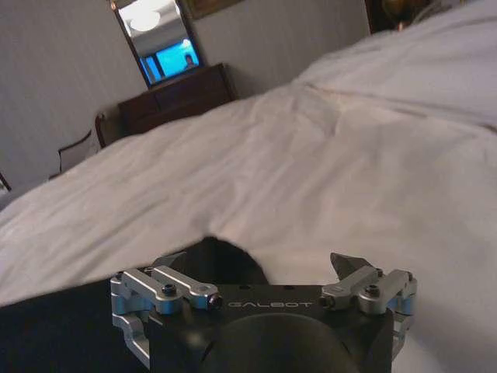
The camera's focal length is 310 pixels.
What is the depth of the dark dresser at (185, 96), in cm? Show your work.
True span ≈ 116.9 cm
Endpoints: (123, 122), (227, 80)
Span in the image = sqrt((227 - 123)^2 + (122 - 80)^2) = 112 px
Distance = focal length * true span / span in the image = 310 * 116.9 / 112 = 323.6 cm
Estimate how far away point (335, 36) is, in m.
3.235
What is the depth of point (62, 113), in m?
3.634
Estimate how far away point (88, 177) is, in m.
0.986
